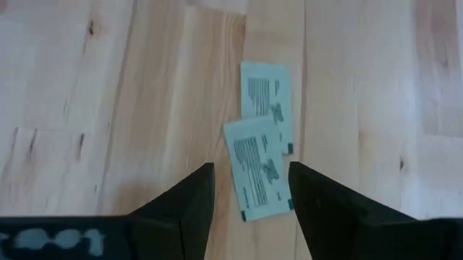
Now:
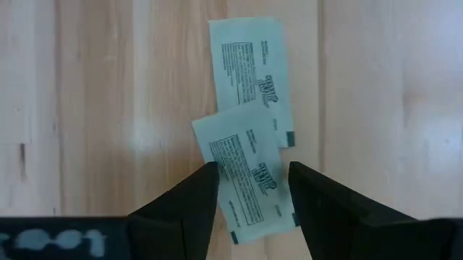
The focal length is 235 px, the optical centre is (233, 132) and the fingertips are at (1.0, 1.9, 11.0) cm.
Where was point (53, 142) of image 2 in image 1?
[106, 135]
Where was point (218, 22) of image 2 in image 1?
[247, 64]
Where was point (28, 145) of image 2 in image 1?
[87, 135]
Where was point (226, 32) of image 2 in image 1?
[252, 70]
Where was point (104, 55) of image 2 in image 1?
[156, 79]
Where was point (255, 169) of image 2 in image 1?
[265, 163]
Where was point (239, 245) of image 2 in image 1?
[246, 222]
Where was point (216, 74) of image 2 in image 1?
[243, 96]
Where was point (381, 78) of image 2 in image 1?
[348, 117]
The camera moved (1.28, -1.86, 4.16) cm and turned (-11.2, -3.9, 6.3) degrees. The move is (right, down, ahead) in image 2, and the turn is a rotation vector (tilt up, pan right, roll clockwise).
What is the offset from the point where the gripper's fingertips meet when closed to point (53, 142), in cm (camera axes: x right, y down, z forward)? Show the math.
In image 1: (106, 135)
Lens distortion: small
Corrected for the turn = (106, 135) rotated by (11.2, 3.9, -6.3) degrees = (123, 102)
Disparity in x = 123 - 53 = 70 px
Pixels from centre = 123 - 233 = -110 px
Depth = (focal length * move right - pixels from centre * move ahead) / disparity = (235 * 1.28 - (-110) * 4.16) / 70 = (300.8 - (-457.6)) / 70 = 758.4 / 70 = 10.8 cm
Right of the camera = (x - centre x) * depth / focal length = (53 - 233) * 10.8 / 235 = -8.3 cm
Down from the camera = (y - centre y) * depth / focal length = (142 - 132) * 10.8 / 235 = 0.5 cm
Offset = (right, down, depth) - fingertips = (-8.3, 0.5, 10.8) - (1.0, 1.9, 11.0) = (-9.3, -1.4, -0.2) cm
Would the fingertips close on that exact spot? no
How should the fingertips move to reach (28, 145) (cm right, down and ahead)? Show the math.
In image 1: (87, 135)
Lens distortion: small
Corrected for the turn = (87, 135) rotated by (11.2, 3.9, -6.3) degrees = (106, 104)
Disparity in x = 106 - 28 = 78 px
Pixels from centre = 106 - 233 = -127 px
Depth = (focal length * move right - pixels from centre * move ahead) / disparity = (235 * 1.28 - (-127) * 4.16) / 78 = (300.8 - (-528.32)) / 78 = 829.12 / 78 = 10.6 cm
Right of the camera ~ -9.4 cm
Down from the camera ~ 0.6 cm
Offset = (right, down, depth) - fingertips = (-9.4, 0.6, 10.6) - (1.0, 1.9, 11.0) = (-10.4, -1.3, -0.4) cm
Would the fingertips close on that exact spot? no
